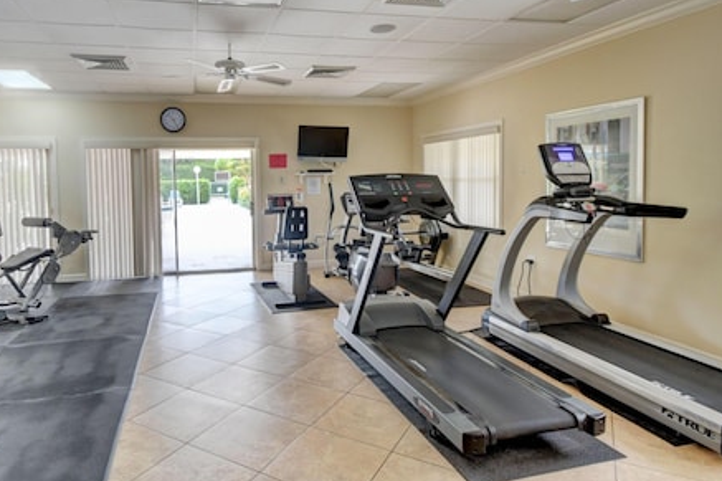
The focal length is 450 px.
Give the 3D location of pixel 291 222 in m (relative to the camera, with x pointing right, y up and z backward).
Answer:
(-0.94, 0.25, -5.81)

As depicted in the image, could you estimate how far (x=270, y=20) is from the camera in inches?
137

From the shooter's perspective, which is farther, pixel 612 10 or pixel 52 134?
pixel 52 134

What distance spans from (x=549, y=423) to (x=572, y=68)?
3541 millimetres

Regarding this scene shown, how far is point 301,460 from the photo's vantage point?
242 cm

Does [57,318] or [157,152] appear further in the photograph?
[157,152]

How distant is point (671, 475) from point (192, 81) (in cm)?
566

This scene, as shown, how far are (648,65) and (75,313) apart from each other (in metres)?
6.02

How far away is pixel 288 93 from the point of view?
6.58m

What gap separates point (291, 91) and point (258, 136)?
0.89 m

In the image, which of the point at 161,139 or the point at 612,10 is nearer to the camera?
the point at 612,10

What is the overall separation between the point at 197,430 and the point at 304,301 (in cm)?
275

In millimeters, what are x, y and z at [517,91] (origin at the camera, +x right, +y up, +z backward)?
(1756, 1730, -5407)

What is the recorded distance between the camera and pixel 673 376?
3.26 metres

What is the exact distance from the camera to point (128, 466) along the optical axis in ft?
7.40

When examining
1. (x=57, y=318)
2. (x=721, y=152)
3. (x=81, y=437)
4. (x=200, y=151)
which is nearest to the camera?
(x=81, y=437)

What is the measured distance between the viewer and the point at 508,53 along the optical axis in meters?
4.91

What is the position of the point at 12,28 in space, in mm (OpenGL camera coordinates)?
(-2868, 1740, -3211)

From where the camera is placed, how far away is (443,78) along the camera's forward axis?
5.98 metres

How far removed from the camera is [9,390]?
2937 mm

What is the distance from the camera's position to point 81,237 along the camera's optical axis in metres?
4.88

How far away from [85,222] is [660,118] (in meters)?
6.78

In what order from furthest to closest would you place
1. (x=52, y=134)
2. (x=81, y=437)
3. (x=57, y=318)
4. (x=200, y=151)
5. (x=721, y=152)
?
(x=200, y=151)
(x=52, y=134)
(x=57, y=318)
(x=721, y=152)
(x=81, y=437)
